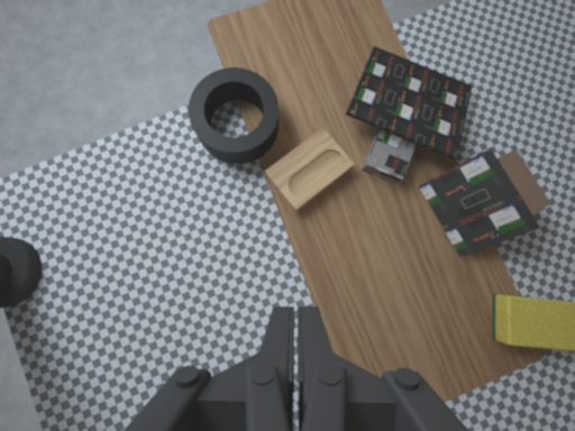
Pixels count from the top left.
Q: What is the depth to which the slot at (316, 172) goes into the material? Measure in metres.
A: roughly 0.006 m
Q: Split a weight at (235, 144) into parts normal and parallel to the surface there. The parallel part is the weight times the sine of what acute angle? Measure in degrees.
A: roughly 0°
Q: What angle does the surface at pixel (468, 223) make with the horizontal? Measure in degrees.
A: roughly 42°
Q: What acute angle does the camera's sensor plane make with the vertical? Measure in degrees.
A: roughly 81°
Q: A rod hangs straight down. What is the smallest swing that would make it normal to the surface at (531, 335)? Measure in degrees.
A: roughly 0°
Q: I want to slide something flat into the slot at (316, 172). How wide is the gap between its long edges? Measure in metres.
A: roughly 0.033 m
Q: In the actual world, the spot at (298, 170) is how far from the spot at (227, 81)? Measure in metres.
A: roughly 0.146 m
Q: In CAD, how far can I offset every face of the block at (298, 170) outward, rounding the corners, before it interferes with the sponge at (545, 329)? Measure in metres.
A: roughly 0.255 m
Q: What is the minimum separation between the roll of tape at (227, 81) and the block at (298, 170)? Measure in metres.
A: roughly 0.025 m
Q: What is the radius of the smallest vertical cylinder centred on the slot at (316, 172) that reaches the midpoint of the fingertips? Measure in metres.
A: roughly 0.146 m
